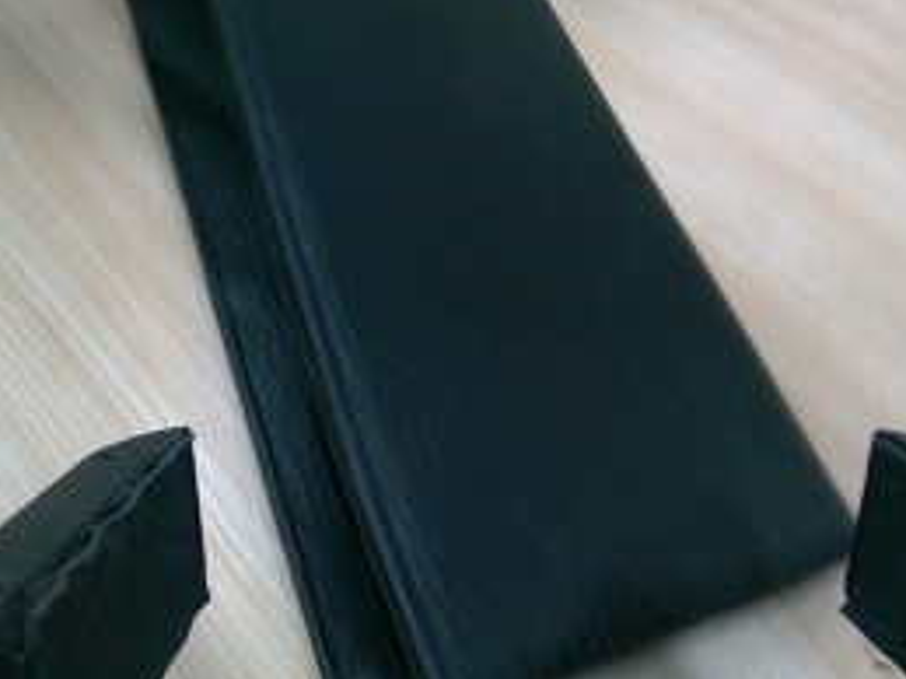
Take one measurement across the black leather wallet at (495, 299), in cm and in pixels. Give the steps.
True size ≈ 9.3 cm
Edges: (238, 376), (688, 243)
Apparent size = √((688 - 238)² + (376 - 243)²) = 469 px
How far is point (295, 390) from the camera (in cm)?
14.5
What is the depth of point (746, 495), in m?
0.131
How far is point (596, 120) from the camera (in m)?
0.167
